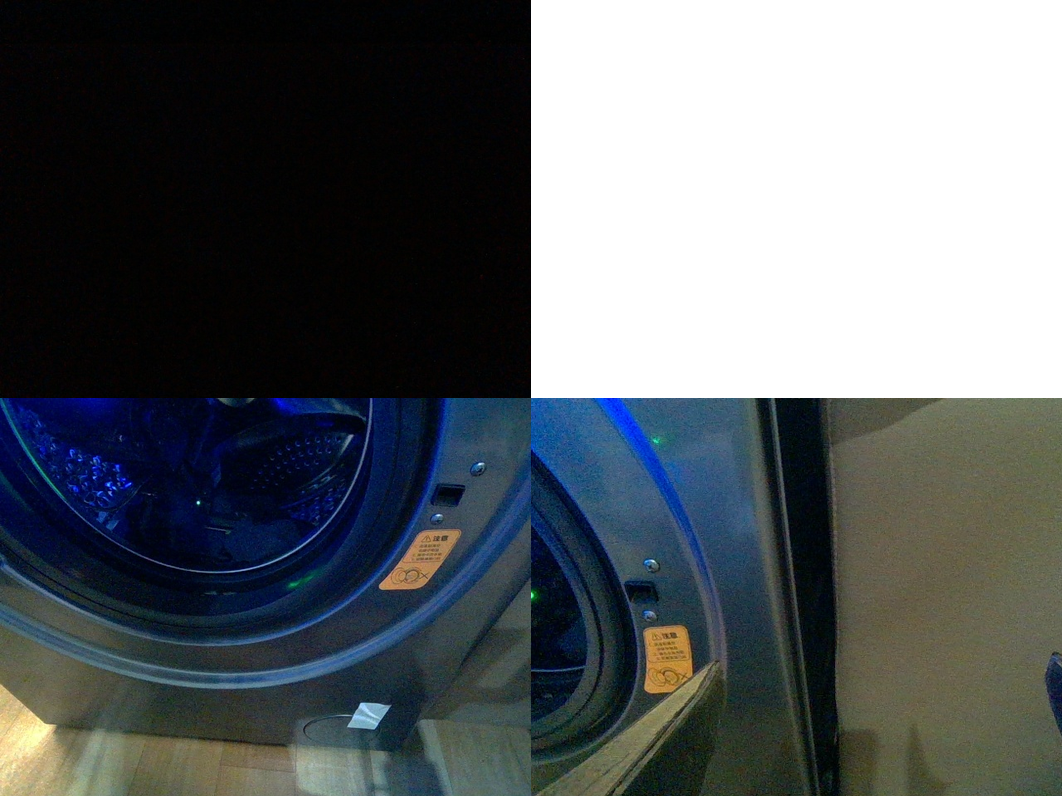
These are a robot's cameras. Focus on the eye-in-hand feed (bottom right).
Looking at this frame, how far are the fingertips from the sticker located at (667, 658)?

214 mm

